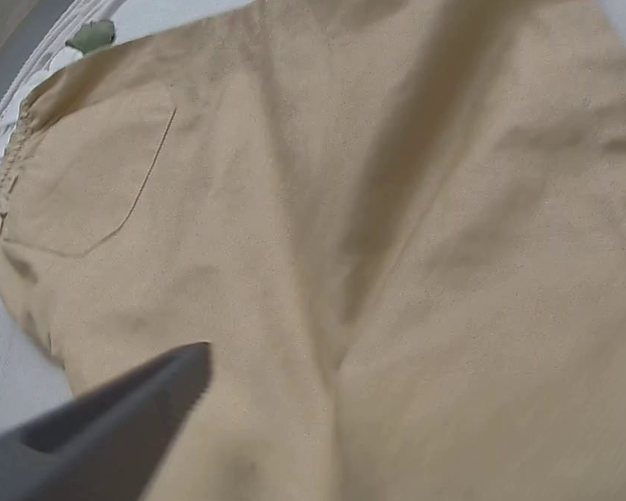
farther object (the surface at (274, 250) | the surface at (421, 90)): The surface at (274, 250)
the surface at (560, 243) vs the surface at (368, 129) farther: The surface at (368, 129)
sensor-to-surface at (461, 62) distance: 4.6 inches
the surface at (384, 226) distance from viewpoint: 4.9 inches
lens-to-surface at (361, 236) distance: 5.1 inches
